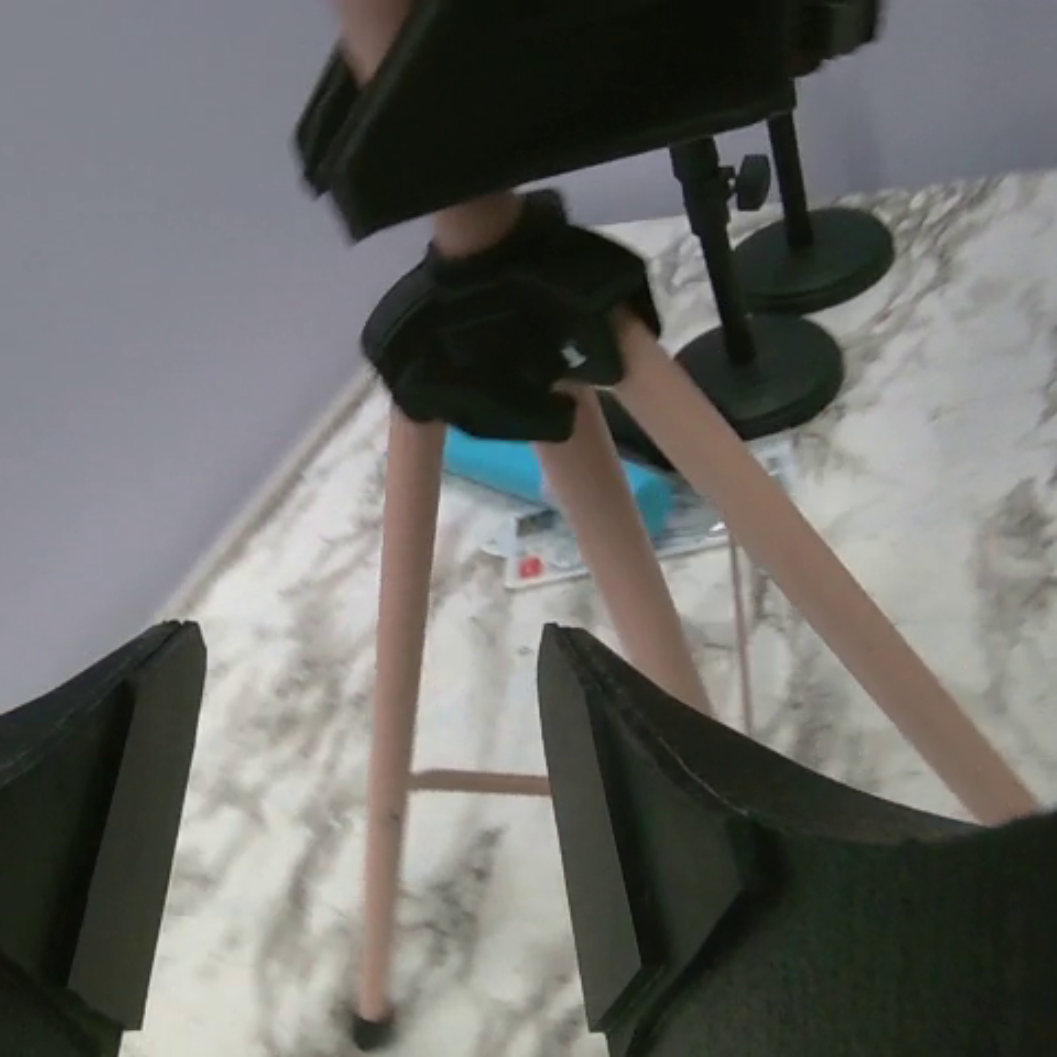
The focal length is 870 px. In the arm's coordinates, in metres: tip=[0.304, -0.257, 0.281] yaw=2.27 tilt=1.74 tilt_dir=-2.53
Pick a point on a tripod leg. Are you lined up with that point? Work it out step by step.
Tripod leg: pixel (397, 727)
Going straight down, the gripper lands: below the picture
Offset right in the picture ~ -0.038 m
Offset up in the picture ~ 0.056 m
Picture right, in the arm's axes = (cos(yaw), sin(yaw)) = (cos(2.27), sin(2.27)) = (-0.644, 0.765)
Picture up, in the arm's axes = (-sin(yaw), cos(yaw)) = (-0.765, -0.644)
Move = offset right * picture right + offset up * picture up = -0.038 * (-0.644, 0.765) + 0.056 * (-0.765, -0.644) = (-0.018, -0.065) m
Goal = tip + move = (0.304, -0.257) + (-0.018, -0.065) = (0.286, -0.322) m
Distance to move = sqrt((-0.018)**2 + (-0.065)**2) = 0.067 m
Lined up (within 0.02 m)? 0.067 >= 0.02, so no
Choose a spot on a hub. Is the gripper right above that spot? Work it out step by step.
Hub: pixel (500, 331)
Going straight down, the gripper lands: below the picture
Offset right in the picture ~ 0.037 m
Offset up in the picture ~ 0.051 m
Picture right, in the arm's axes = (cos(yaw), sin(yaw)) = (cos(2.27), sin(2.27)) = (-0.644, 0.765)
Picture up, in the arm's axes = (-sin(yaw), cos(yaw)) = (-0.765, -0.644)
Move = offset right * picture right + offset up * picture up = 0.037 * (-0.644, 0.765) + 0.051 * (-0.765, -0.644) = (-0.063, -0.005) m
Goal = tip + move = (0.304, -0.257) + (-0.063, -0.005) = (0.241, -0.262) m
Distance to move = sqrt((-0.063)**2 + (-0.005)**2) = 0.063 m
Lined up (within 0.02 m)? 0.063 >= 0.02, so no
